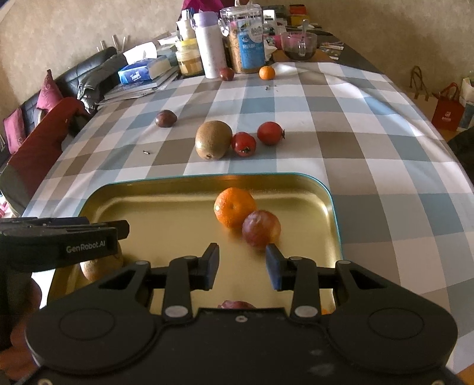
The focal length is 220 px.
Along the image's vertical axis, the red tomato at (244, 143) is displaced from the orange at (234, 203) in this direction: up.
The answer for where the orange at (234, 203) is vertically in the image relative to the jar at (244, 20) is down.
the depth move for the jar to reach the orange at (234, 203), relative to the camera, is closer
